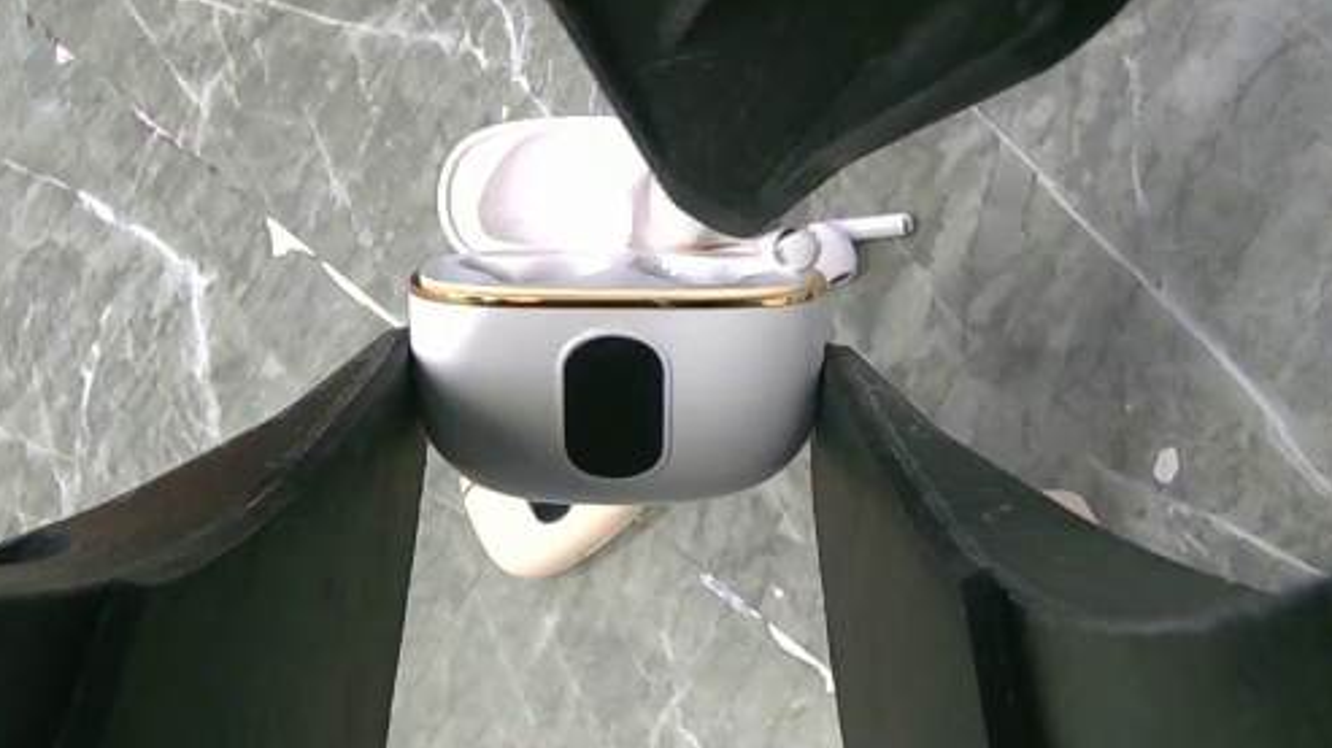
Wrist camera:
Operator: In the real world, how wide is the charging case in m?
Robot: About 0.032 m.
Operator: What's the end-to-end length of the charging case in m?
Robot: About 0.050 m.
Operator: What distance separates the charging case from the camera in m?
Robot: About 0.128 m.
